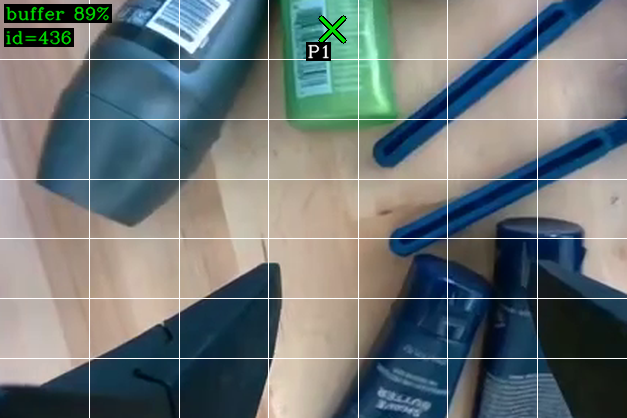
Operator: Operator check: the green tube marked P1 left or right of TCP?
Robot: left
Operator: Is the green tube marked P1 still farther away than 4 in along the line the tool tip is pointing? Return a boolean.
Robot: false
